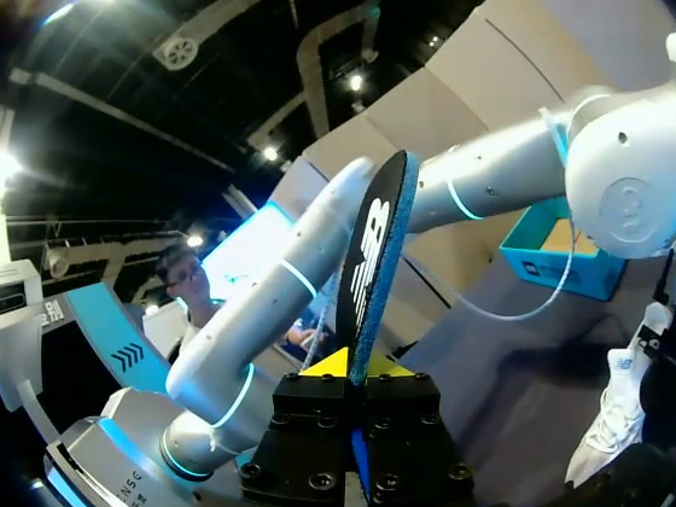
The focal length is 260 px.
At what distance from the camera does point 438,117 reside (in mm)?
1868

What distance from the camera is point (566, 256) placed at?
38.6 cm

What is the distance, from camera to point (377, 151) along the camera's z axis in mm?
1891

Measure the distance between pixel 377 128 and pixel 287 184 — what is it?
873mm

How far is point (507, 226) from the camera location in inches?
73.88

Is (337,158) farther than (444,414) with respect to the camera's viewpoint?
Yes

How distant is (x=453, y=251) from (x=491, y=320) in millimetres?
1318

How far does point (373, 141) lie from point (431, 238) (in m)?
0.903

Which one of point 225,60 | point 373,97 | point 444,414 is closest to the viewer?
point 444,414

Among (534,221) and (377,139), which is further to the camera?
(377,139)

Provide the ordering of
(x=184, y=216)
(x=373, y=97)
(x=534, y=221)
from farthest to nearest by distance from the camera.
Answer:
(x=184, y=216), (x=373, y=97), (x=534, y=221)

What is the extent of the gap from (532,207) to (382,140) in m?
1.514

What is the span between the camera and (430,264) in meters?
1.848

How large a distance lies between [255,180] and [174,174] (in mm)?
1866

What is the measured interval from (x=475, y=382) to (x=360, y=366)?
632mm

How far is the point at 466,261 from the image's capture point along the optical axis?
1885 millimetres

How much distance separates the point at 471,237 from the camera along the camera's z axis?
74.50 inches

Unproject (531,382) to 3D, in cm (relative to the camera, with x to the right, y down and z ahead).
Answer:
(41.4, 28.2, 37.9)

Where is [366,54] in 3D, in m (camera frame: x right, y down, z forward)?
(0.479, -4.007, 3.957)

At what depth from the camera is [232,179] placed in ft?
16.954

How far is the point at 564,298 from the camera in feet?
1.475

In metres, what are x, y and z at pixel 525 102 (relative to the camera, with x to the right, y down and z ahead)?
(1.539, -1.294, 1.409)

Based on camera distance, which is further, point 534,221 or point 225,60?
point 225,60
